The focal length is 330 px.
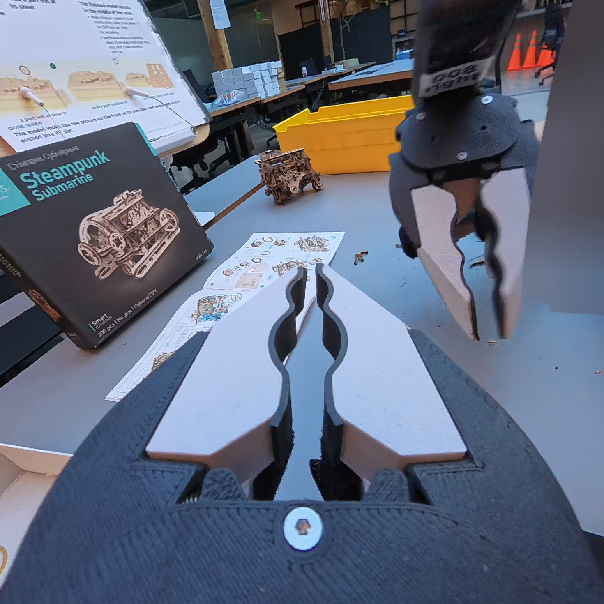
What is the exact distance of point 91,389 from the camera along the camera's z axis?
0.973 feet

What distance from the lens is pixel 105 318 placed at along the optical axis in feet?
1.104

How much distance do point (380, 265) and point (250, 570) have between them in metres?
0.353

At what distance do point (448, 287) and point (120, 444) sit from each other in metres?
0.184

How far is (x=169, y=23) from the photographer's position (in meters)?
4.981

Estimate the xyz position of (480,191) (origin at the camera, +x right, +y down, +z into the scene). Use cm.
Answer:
(11.2, -7.0, 20.1)

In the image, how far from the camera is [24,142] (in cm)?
34.2

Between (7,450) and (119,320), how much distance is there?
0.147 metres

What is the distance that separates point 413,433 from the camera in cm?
6.7

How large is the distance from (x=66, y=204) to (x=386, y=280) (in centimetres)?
31.9

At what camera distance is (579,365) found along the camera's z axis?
0.743ft

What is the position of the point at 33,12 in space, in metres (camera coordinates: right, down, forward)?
(-0.293, -0.319, 0.372)

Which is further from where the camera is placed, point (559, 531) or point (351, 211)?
point (351, 211)

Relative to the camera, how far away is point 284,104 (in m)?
3.529

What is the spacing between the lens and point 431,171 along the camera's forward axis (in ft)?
0.707

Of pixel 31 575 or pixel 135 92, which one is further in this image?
pixel 135 92

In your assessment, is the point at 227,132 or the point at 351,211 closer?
the point at 351,211
